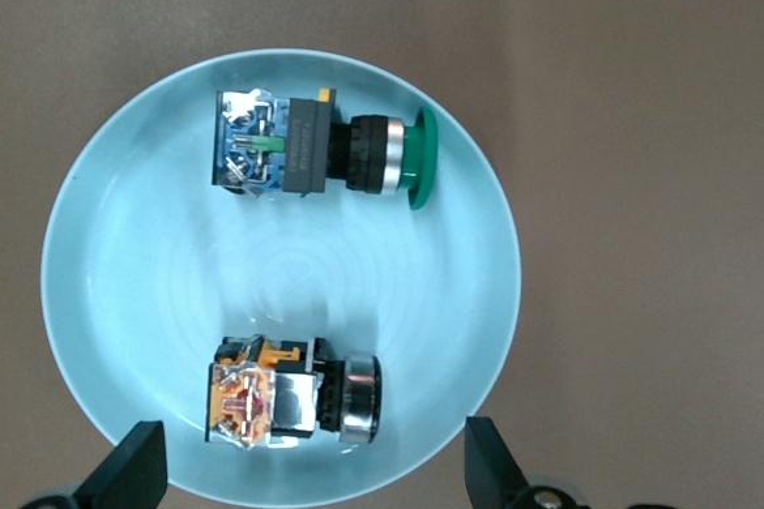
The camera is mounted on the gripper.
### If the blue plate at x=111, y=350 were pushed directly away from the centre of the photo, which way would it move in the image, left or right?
Left.

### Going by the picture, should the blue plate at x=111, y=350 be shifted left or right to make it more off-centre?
Left.

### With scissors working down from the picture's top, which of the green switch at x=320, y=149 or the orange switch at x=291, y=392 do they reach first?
The green switch.

